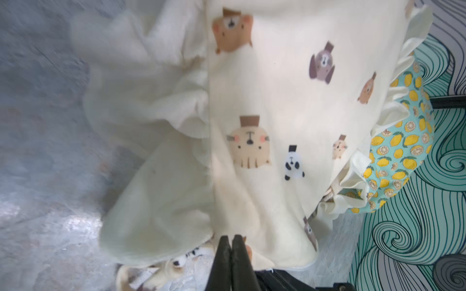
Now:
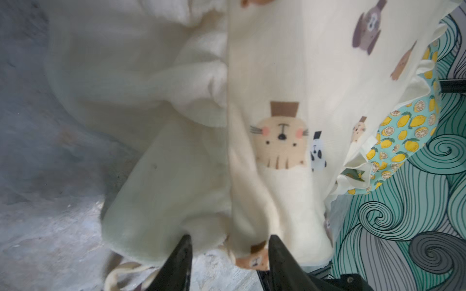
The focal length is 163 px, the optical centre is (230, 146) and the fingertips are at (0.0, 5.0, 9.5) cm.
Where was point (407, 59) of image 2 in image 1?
[371, 86]
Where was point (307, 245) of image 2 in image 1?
[288, 242]
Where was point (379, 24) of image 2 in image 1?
[332, 61]
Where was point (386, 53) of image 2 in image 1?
[345, 82]
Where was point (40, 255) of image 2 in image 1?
[79, 258]
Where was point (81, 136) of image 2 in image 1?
[113, 166]
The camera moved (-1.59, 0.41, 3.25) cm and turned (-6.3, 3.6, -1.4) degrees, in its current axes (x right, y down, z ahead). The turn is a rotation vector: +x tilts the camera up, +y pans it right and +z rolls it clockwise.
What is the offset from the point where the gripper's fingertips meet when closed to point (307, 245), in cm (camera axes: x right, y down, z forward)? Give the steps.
Match in image 1: (288, 242)
Lens distortion: small
Corrected for the turn = (288, 242) rotated by (6.3, -3.6, 1.4) degrees = (272, 219)
Parallax in x = 272 - 307 = -35 px
Pixels from centre = 272 - 230 = 42 px
Depth = (focal length * move right - pixels from centre * move ahead) / parallax = (163 * (-1.59) - 42 * 3.25) / (-35) = (-259.17 - 136.5) / (-35) = -395.67 / (-35) = 11.3 cm
Right of the camera ≈ 5.3 cm
Down from the camera ≈ 6.4 cm
Offset = (right, down, depth) - fingertips = (5.3, 6.4, 11.3) - (0.0, 5.0, 9.5) = (5.3, 1.4, 1.8) cm
If I closed now, would that point be between the fingertips? no
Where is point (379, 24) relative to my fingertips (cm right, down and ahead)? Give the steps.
Match in image 1: (332, 61)
Lens distortion: small
Corrected for the turn = (332, 61) rotated by (6.3, -3.6, 1.4) degrees = (327, 43)
Parallax in x = 327 - 379 = -52 px
Pixels from centre = 327 - 230 = 97 px
Depth = (focal length * move right - pixels from centre * move ahead) / parallax = (163 * (-1.59) - 97 * 3.25) / (-52) = (-259.17 - 315.25) / (-52) = -574.42 / (-52) = 11.0 cm
Right of the camera ≈ 10.1 cm
Down from the camera ≈ -7.8 cm
Offset = (right, down, depth) - fingertips = (10.1, -7.8, 11.0) - (0.0, 5.0, 9.5) = (10.1, -12.8, 1.5) cm
If I closed now, would that point be between the fingertips? no
